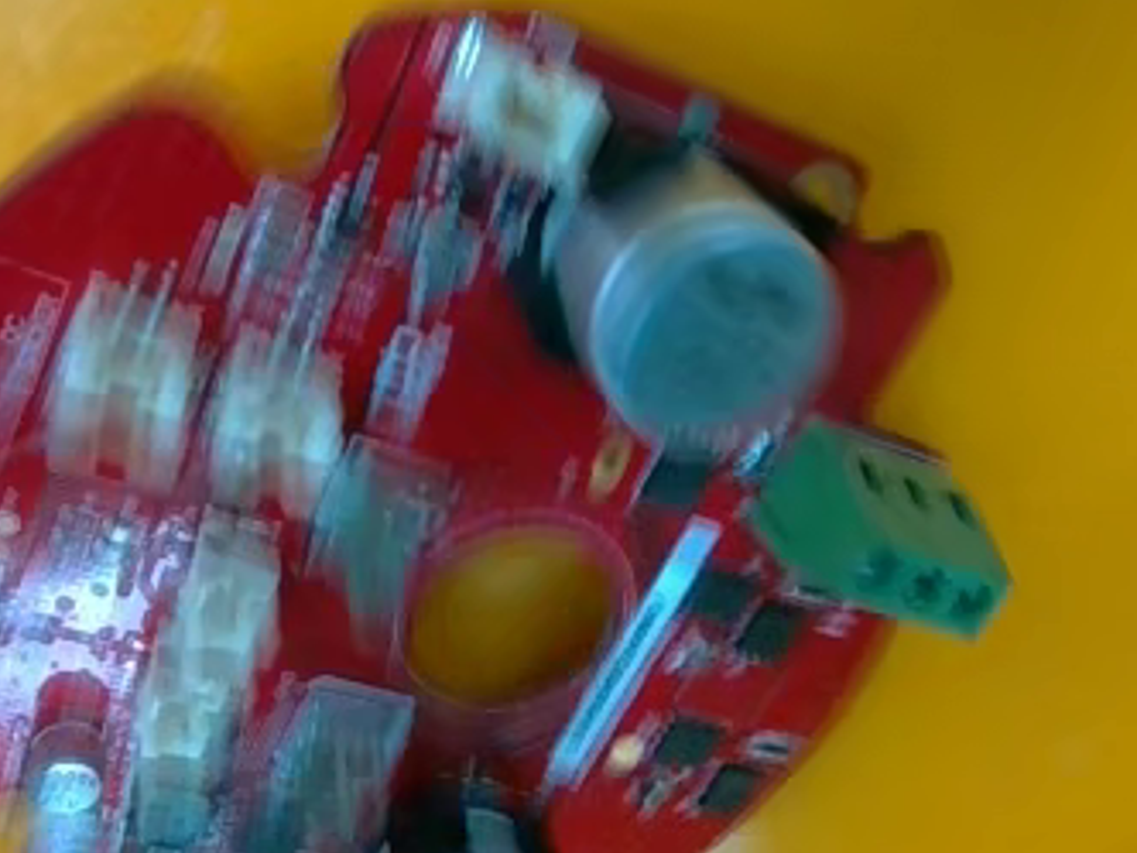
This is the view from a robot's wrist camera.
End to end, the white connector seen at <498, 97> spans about 1.2 centimetres.
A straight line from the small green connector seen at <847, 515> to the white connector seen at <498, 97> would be 4.3 centimetres long.
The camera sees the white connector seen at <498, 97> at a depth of 9.9 centimetres.
